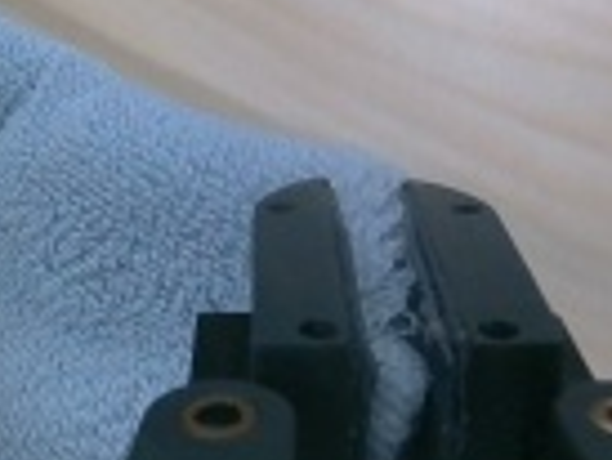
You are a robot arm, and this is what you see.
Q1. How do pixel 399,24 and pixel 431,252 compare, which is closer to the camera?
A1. pixel 431,252

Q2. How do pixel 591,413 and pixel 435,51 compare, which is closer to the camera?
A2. pixel 591,413

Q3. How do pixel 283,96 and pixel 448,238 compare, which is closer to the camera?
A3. pixel 448,238

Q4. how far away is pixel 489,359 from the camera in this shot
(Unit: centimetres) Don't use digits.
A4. eight centimetres

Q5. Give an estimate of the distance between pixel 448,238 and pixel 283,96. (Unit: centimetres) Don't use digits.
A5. thirteen centimetres

